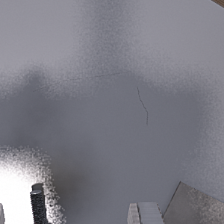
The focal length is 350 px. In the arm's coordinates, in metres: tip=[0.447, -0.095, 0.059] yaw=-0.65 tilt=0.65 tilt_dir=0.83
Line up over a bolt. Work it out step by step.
Bolt: pixel (39, 221)
Spot straight below the gripper: (54, 159)
Error right in the image ≈ -0.010 m
Error up in the image ≈ -0.038 m
Image right, in the arm's axes = (cos(yaw), sin(yaw)) = (cos(-0.65), sin(-0.65)) = (0.796, -0.605)
Image up, in the arm's axes = (-sin(yaw), cos(yaw)) = (0.605, 0.796)
Move = error right * image right + error up * image up = -0.010 * (0.796, -0.605) + (-0.038) * (0.605, 0.796) = (-0.031, -0.024) m
Target = tip + move = (0.447, -0.095) + (-0.031, -0.024) = (0.416, -0.119) m
Length of the move = sqrt((-0.031)^2 + (-0.024)^2) = 0.039 m
Lined up before the move (within 0.02 m)? 0.039 >= 0.02, so no
